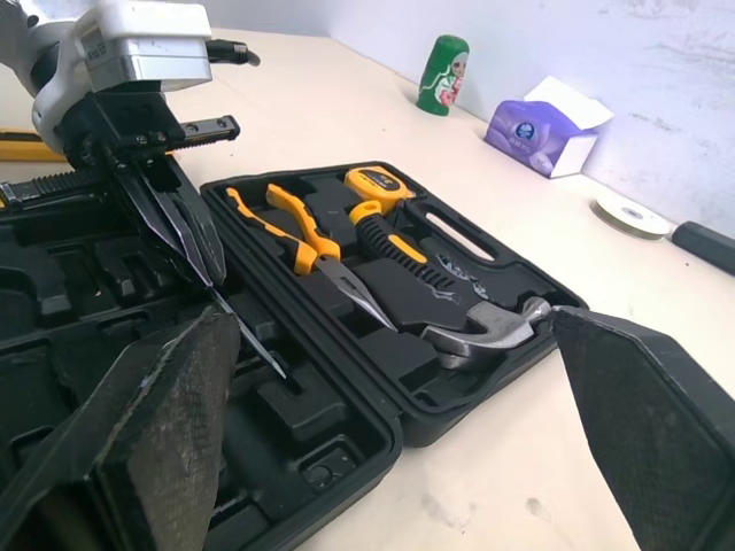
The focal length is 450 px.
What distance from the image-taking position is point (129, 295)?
9.22 inches

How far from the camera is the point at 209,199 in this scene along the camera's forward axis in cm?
30.3

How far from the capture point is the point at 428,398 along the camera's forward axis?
0.752 ft

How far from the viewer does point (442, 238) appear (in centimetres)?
34.3

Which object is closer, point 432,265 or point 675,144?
point 432,265

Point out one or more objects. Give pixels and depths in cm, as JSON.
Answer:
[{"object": "hammer", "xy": [493, 326], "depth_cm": 27.2}]

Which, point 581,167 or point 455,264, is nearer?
point 455,264

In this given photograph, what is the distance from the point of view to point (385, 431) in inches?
7.75

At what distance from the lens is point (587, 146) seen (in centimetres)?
62.9

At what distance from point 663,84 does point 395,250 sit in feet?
1.658

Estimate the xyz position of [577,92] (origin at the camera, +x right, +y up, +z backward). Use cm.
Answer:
(30.1, 26.7, -64.5)

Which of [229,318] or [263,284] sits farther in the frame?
[263,284]

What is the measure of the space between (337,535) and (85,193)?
0.229 m

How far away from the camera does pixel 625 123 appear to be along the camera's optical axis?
0.615 m

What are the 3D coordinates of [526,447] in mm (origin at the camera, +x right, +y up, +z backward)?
(85, -91, -240)

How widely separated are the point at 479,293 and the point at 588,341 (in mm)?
217

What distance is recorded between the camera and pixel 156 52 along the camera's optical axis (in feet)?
0.580

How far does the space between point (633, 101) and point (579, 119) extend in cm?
7.2
